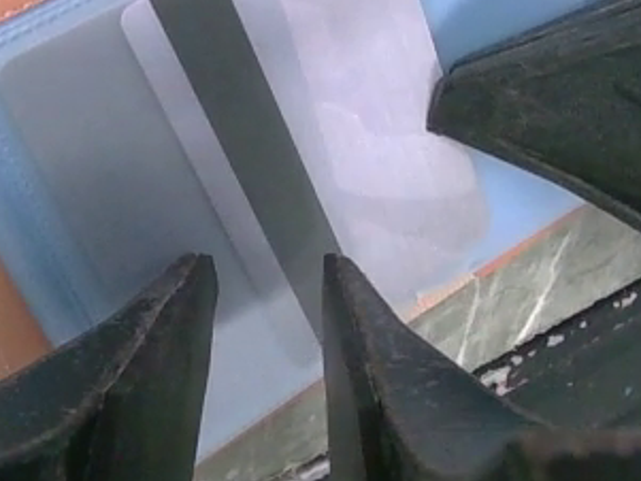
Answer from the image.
Prompt: Tell me the distance between the camera and the spot at pixel <599, 13>. Measure in centimeters.
Response: 15.4 cm

Prompt: The spot at pixel <567, 396> closer than 60 cm to the lens?
Response: yes

Prompt: how far away is the spot at pixel <309, 411> from the camera in this shot
Measure in centimeters.
Response: 19.5 cm

Prompt: Is the spot at pixel <241, 32> at less than 5.9 cm from the camera?
Response: no

Prompt: Find the distance between the spot at pixel <156, 228> and the spot at pixel <567, 396>. Measure in centimeters.
Response: 14.7 cm

Prompt: Which object, the spot at pixel <73, 73> or the spot at pixel <388, 128>, has more distance to the camera?
Response: the spot at pixel <388, 128>

Prompt: Camera-to-spot at pixel <156, 228> range? Measure in centimeters.
Response: 15.1 cm

